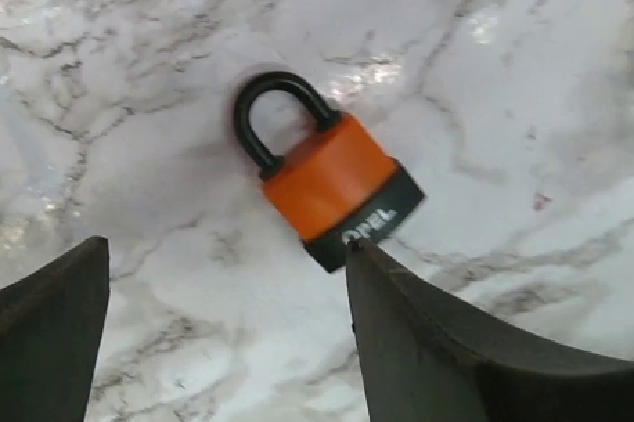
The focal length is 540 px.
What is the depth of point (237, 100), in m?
0.19
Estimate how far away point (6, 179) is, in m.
0.20
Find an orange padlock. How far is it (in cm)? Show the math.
Location: (338, 187)
Opposite edges: (241, 91), (382, 237)
Size in pixels = √((382 - 241)² + (237 - 91)²) = 203 px
True size ≈ 7.1 cm
Distance = focal length × true size / size in pixels = 540 × 7.1 / 203 = 18.9 cm
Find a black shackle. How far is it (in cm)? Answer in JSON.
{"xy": [283, 82], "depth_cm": 18.8}
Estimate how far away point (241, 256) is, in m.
0.22
